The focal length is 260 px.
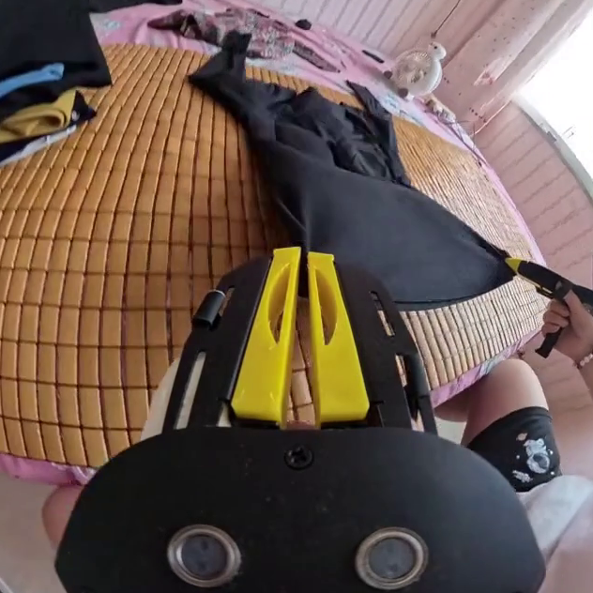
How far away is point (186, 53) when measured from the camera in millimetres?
492

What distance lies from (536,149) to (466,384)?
1907 millimetres

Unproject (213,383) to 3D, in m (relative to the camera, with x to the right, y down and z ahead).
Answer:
(-0.023, 0.025, 0.071)

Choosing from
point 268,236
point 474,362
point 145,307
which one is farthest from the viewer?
point 474,362

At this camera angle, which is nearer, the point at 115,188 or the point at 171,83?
the point at 115,188

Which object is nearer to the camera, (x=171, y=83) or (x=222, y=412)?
(x=222, y=412)

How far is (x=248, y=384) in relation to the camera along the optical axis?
0.235 feet

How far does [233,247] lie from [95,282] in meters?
0.185

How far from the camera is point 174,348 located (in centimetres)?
27.9

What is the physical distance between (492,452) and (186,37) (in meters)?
1.310

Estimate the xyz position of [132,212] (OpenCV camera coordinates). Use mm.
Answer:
(-226, -106, 311)

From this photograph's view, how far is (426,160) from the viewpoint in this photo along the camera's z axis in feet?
2.466

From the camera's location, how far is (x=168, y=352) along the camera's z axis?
275mm

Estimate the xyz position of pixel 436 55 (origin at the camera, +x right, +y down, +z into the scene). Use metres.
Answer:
(0.671, -1.111, 0.794)

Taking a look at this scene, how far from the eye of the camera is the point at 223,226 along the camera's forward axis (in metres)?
0.358

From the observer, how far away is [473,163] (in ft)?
3.259

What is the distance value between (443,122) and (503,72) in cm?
96.6

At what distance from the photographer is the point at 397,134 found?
0.740m

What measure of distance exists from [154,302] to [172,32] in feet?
2.956

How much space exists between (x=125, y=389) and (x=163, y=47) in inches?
33.21

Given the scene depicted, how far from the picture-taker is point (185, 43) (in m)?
0.514

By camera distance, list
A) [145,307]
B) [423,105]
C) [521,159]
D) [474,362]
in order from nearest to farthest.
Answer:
[145,307]
[474,362]
[423,105]
[521,159]

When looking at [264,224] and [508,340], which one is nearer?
[264,224]
